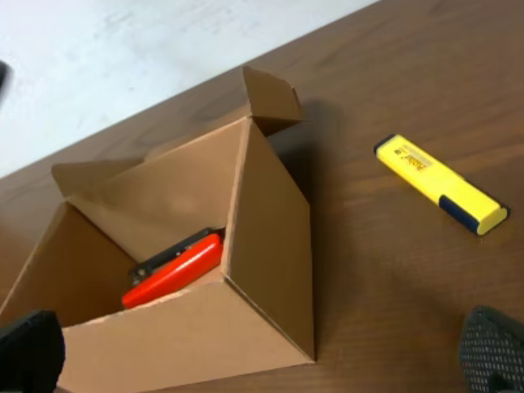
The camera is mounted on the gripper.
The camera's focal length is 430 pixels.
The yellow marker near (x=464, y=201): which way does the red marker near (x=200, y=257) have to move to get there, right or left?
right
Sideways direction to move the gripper away from the box near (x=226, y=329)?
right
So to get the box near (x=226, y=329) to the red marker near (x=200, y=257), are we moving it closer to the camera or farther from the camera?
farther
If the robot picked up the red marker near (x=200, y=257), which way would it have to carry it in the image to reach the box near (x=226, y=329), down or up?
down
